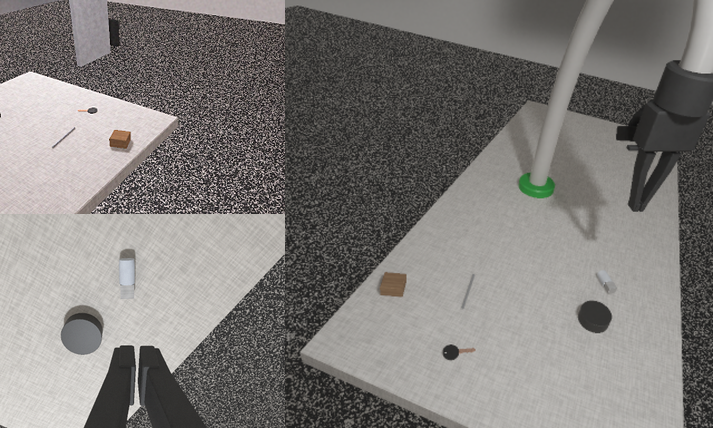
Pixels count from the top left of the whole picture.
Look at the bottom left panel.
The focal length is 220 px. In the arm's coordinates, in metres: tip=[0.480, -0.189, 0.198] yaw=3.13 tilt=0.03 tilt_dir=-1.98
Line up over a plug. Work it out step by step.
Plug: pixel (126, 277)
Going straight down, the gripper lands at: (125, 277)
Error right in the picture ≈ 0.001 m
Error up in the picture ≈ 0.000 m
Picture right, in the arm's axes = (cos(yaw), sin(yaw)) = (cos(3.13), sin(3.13)) = (-1.000, 0.012)
Picture up, in the arm's axes = (-sin(yaw), cos(yaw)) = (-0.012, -1.000)
Move = error right × picture right + error up × picture up = 0.001 × (-1.000, 0.012) + 0.000 × (-0.012, -1.000) = (-0.001, 0.000) m
Goal = tip + move = (0.480, -0.189) + (-0.001, 0.000) = (0.479, -0.189) m
Length of the move = √((-0.001)² + 0.000²) = 0.001 m
Lined up to begin with (within 0.02 m)? 0.001 < 0.02, so yes
